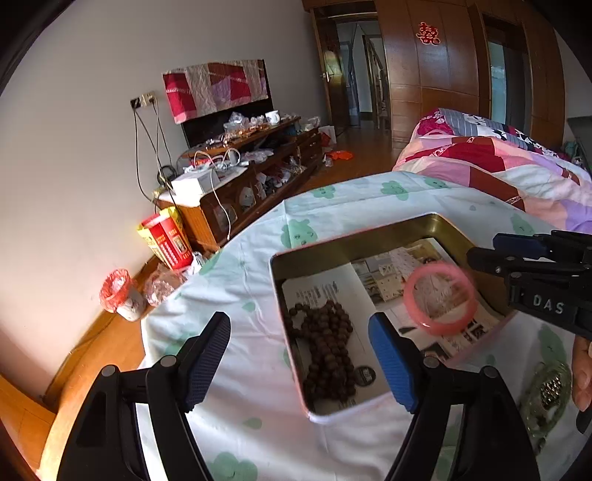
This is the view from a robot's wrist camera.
deeper object, the spot at (191, 212) vs the metal tin at (355, 237):
the spot at (191, 212)
nearer to lens (the spot at (332, 97) / the spot at (209, 87)):
the spot at (209, 87)
depth of the spot at (421, 258):
235 millimetres
the spot at (181, 127) distance from viewpoint:
1151 millimetres
the spot at (162, 236) observed depth:
1079 millimetres
viewer distance to the spot at (255, 409):
140 millimetres
